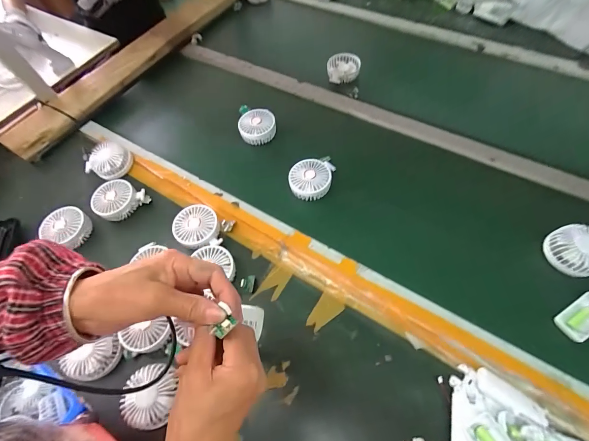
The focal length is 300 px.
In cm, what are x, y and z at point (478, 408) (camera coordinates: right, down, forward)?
(26.2, 26.9, 42.9)

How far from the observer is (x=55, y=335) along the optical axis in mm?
236

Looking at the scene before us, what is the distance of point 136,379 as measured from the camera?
46.5 cm

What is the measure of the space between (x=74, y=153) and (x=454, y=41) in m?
1.034

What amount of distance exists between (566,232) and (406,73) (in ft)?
1.988

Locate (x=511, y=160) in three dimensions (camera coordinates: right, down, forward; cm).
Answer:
(45.5, -12.6, 63.1)

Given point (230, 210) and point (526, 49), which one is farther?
point (526, 49)

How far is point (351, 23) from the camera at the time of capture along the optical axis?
3.782 feet

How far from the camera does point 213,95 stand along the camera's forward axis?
1.006m

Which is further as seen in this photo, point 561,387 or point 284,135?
point 284,135

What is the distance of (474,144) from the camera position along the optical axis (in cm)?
64.9

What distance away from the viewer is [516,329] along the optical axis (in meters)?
0.538

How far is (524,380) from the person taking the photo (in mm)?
447

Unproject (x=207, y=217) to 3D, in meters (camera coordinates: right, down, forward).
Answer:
(-0.173, -0.006, 0.602)

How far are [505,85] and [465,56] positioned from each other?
0.134 m

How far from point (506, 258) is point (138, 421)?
65.6 centimetres

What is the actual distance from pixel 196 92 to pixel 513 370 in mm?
1096

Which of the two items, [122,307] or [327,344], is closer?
[122,307]

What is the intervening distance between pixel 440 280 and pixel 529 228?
0.566 feet

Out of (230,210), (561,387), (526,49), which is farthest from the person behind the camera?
(526,49)

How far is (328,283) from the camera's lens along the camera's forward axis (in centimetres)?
55.7

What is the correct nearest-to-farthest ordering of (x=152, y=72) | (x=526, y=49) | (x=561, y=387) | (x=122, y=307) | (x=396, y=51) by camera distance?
(x=122, y=307) < (x=561, y=387) < (x=526, y=49) < (x=396, y=51) < (x=152, y=72)

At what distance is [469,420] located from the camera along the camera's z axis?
422mm
